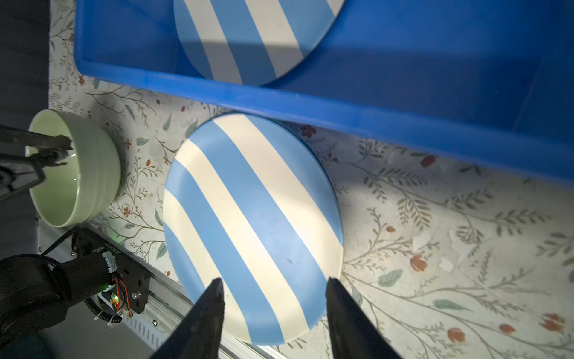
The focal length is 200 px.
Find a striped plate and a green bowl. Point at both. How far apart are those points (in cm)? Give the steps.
Striped plate: pixel (252, 217), depth ≈ 19.1 cm
Green bowl: pixel (96, 170), depth ≈ 26.7 cm
Gap across the image ≈ 22.0 cm
Depth gap = 26.7 - 19.1 = 7.6 cm
Straight-line distance = √(gap across the image² + depth gap²) = √(22.0² + 7.6²) = 23.3 cm
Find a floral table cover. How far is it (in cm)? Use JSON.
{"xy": [457, 274], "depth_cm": 15.8}
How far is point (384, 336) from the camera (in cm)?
18.2
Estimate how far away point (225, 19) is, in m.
0.211
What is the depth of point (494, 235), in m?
0.147
